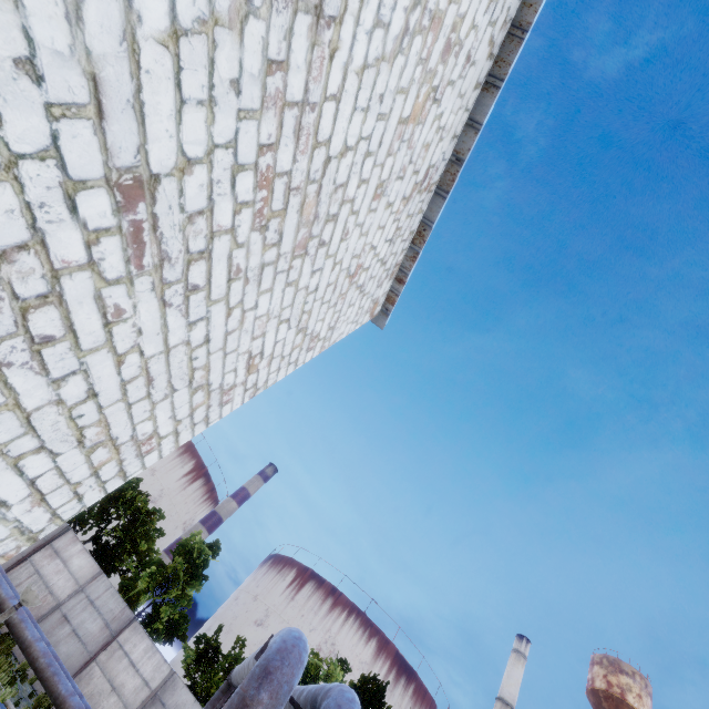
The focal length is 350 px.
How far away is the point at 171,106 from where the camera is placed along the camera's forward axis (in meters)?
2.41

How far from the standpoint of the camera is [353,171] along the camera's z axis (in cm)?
446

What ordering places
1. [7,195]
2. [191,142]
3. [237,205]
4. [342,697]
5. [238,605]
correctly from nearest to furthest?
[7,195] → [191,142] → [237,205] → [342,697] → [238,605]

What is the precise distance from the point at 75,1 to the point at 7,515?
4.40m

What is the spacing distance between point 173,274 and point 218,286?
611 millimetres

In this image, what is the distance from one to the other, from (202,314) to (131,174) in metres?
1.68

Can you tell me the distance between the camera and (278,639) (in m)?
4.95

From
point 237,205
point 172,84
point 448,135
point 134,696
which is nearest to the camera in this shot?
point 172,84

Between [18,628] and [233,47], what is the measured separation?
803 inches

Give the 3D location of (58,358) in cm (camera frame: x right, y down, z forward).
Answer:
(-245, 3, 293)

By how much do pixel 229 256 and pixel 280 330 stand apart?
2.01 meters

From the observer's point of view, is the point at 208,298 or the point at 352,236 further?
the point at 352,236

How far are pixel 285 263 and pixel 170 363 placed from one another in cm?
184

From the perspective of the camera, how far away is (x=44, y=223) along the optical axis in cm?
227

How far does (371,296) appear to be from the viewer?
7891 millimetres

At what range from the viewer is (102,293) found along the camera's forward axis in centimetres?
287

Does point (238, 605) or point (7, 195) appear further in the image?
point (238, 605)

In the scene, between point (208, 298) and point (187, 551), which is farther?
point (187, 551)

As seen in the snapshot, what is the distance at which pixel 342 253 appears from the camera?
5594 millimetres

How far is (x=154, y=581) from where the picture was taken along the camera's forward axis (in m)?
19.5

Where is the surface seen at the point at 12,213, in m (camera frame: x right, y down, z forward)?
(-2.03, -0.84, 2.11)

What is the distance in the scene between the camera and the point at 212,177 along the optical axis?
2984 millimetres

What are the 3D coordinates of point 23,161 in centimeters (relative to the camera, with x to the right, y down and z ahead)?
(-187, -109, 200)
